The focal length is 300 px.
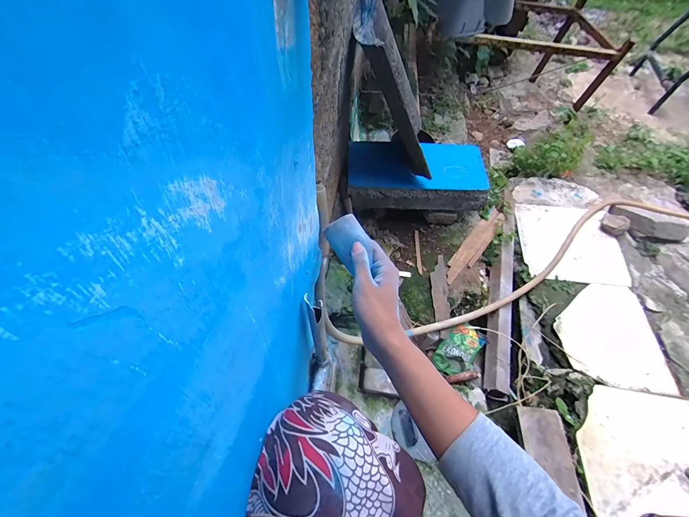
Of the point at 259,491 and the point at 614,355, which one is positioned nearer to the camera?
the point at 259,491

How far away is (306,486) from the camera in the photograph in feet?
0.77

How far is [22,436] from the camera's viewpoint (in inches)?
2.45

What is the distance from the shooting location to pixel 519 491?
27.3 centimetres

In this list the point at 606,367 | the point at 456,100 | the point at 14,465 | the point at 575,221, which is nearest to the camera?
the point at 14,465

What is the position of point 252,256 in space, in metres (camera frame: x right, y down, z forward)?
(-0.056, -0.001, 0.182)

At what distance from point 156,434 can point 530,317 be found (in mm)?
938

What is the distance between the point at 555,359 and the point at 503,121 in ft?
3.34

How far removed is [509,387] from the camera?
0.75m

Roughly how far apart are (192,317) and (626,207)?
1352 mm

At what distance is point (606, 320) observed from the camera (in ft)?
2.59

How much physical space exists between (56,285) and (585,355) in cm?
96.3

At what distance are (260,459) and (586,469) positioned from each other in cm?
67.6

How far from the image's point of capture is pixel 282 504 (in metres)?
0.24

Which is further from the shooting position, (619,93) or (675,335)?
(619,93)

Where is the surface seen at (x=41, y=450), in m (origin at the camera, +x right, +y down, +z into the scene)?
(-0.068, 0.043, 0.067)

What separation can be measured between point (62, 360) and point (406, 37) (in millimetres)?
1166

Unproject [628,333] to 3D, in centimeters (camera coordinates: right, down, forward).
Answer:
(72.6, 19.1, 76.5)

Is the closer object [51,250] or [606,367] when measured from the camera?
[51,250]

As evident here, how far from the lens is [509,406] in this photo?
699 mm

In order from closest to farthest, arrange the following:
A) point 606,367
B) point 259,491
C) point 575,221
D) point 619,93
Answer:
point 259,491, point 606,367, point 575,221, point 619,93

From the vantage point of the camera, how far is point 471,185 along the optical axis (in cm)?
80.0

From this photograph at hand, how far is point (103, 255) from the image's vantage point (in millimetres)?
75
